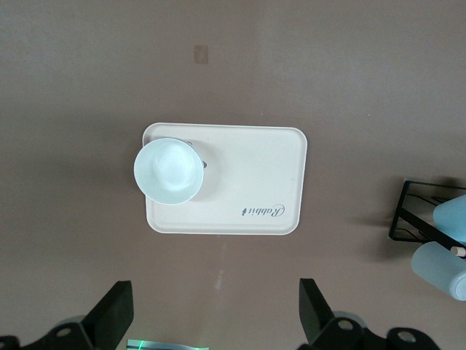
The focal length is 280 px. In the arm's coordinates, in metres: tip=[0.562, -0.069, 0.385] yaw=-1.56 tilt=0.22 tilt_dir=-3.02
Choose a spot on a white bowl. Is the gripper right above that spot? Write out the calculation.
White bowl: pixel (169, 167)
Where the gripper would land: (224, 149)
Gap right in the picture ≈ -0.103 m
Gap up in the picture ≈ -0.026 m
Picture right, in the arm's axes = (cos(yaw), sin(yaw)) = (cos(-1.56), sin(-1.56)) = (0.011, -1.000)
Picture up, in the arm's axes = (-sin(yaw), cos(yaw)) = (1.000, 0.011)
Move = gap right · picture right + gap up · picture up = -0.103 · (0.011, -1.000) + (-0.026) · (1.000, 0.011) = (-0.027, 0.103) m
New position = tip + move = (0.562, -0.069) + (-0.027, 0.103) = (0.535, 0.034) m
Distance to move = √((-0.027)² + 0.103²) = 0.106 m
Lined up (within 0.02 m)? 0.106 ≥ 0.02, so no
